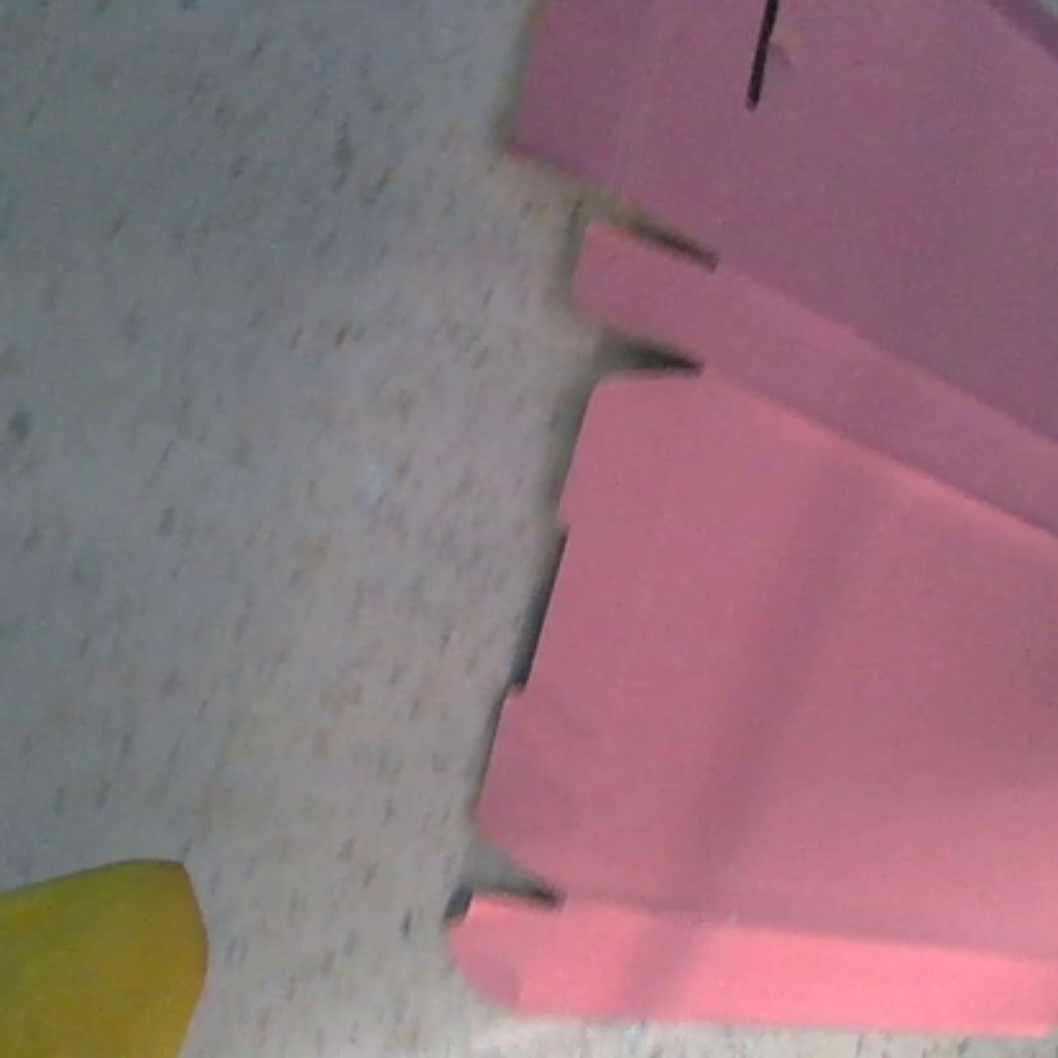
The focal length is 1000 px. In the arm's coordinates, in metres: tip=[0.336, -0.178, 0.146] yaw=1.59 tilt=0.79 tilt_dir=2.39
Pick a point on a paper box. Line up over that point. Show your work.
Paper box: pixel (844, 609)
Spot straight below the gripper: (311, 756)
Gap right in the image ≈ 0.147 m
Gap up in the image ≈ 0.031 m
Image right, in the arm's axes = (cos(yaw), sin(yaw)) = (cos(1.59), sin(1.59)) = (-0.019, 1.000)
Image up, in the arm's axes = (-sin(yaw), cos(yaw)) = (-1.000, -0.019)
Move = gap right × image right + gap up × image up = 0.147 × (-0.019, 1.000) + 0.031 × (-1.000, -0.019) = (-0.034, 0.146) m
Target = tip + move = (0.336, -0.178) + (-0.034, 0.146) = (0.302, -0.032) m
Distance to move = √((-0.034)² + 0.146²) = 0.150 m
Lined up to begin with (within 0.02 m)? 0.150 ≥ 0.02, so no
